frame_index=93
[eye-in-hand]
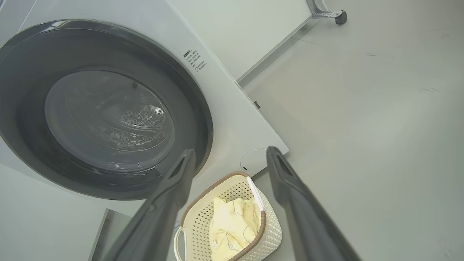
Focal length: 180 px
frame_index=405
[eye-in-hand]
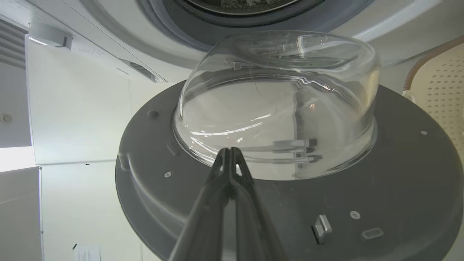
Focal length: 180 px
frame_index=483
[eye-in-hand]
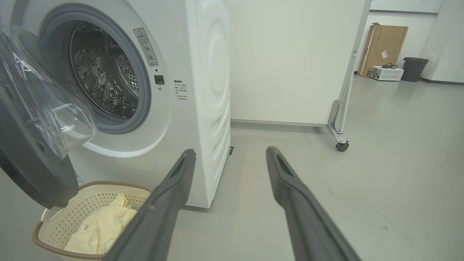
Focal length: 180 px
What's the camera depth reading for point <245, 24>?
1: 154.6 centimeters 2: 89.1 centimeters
2
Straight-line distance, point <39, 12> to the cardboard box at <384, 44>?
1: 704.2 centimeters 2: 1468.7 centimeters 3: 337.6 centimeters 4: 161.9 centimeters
3
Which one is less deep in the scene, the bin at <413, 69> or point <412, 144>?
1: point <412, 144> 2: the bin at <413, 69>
1
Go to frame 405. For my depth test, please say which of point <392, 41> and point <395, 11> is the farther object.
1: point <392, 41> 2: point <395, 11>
1
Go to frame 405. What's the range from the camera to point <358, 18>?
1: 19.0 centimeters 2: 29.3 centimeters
2
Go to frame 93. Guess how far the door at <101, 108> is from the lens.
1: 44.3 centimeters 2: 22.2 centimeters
1
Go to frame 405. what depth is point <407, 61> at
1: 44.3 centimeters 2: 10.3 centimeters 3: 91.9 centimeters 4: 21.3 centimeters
1
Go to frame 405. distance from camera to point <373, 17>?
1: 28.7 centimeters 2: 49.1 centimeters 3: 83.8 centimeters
1
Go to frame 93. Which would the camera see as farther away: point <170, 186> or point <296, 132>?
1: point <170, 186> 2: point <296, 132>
2
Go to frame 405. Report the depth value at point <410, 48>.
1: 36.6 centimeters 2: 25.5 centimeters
1
